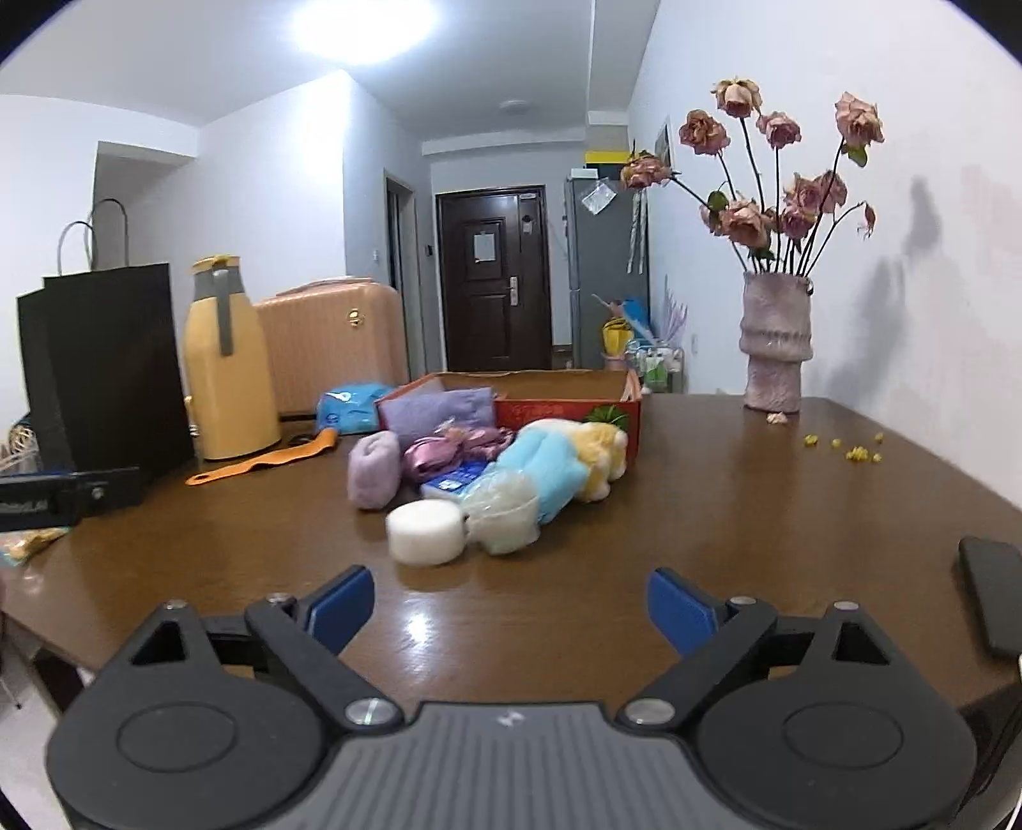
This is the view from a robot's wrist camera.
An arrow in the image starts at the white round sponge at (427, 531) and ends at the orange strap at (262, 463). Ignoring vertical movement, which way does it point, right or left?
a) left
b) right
a)
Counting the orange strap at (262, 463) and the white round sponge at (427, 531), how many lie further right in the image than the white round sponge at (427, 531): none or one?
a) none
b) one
a)
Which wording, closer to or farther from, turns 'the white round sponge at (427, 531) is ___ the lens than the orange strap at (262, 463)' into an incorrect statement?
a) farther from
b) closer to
a)
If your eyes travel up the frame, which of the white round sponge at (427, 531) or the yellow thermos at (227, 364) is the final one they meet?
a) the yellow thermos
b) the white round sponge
a)
